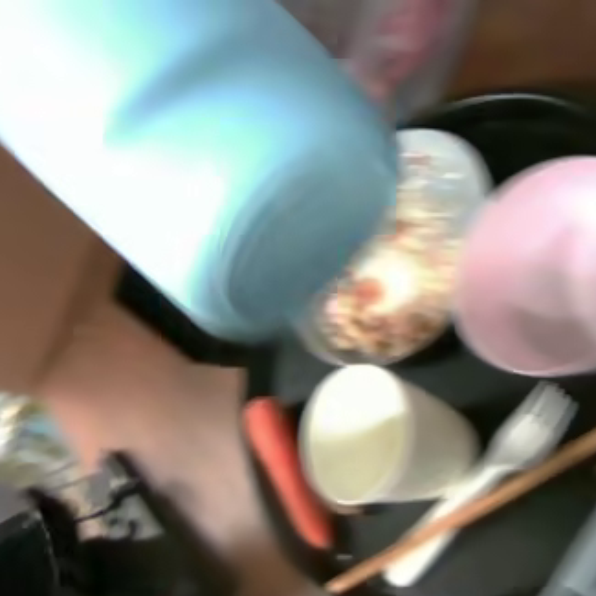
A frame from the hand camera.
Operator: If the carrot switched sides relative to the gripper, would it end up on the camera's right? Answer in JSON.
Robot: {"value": "yes"}
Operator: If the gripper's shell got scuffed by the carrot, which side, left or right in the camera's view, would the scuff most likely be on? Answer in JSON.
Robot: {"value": "left"}
